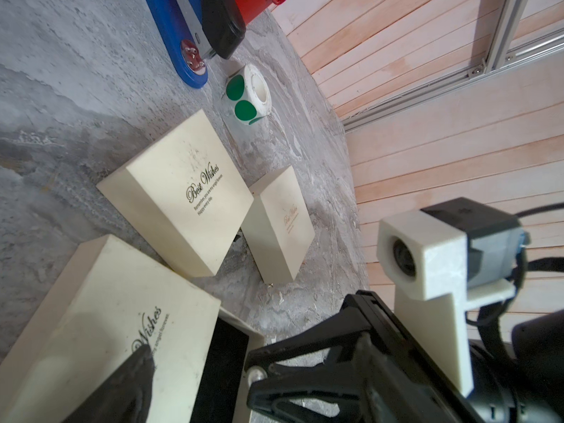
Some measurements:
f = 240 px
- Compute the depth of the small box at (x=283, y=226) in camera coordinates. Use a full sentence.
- Relative to the camera, the small box at (x=283, y=226) sits at a depth of 9.5 inches.
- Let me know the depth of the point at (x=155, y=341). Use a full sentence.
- From the viewpoint of this photo, the point at (x=155, y=341) is 4.1 inches away.
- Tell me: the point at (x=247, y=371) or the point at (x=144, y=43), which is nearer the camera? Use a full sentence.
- When the point at (x=247, y=371) and the point at (x=144, y=43) are compared by distance to the camera, the closer is the point at (x=247, y=371).
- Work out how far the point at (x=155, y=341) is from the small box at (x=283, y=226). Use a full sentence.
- The real-world distance between the point at (x=155, y=341) and the small box at (x=283, y=226) is approximately 6.1 inches.
